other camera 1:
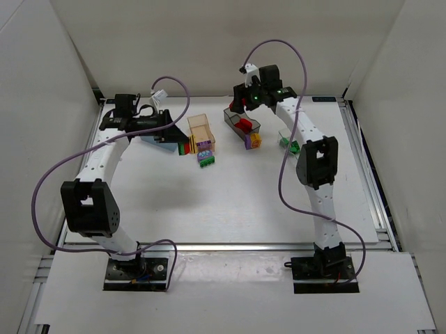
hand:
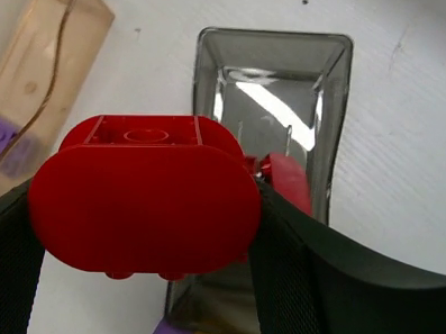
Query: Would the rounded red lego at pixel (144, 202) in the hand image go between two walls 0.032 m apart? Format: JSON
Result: {"answer": false}
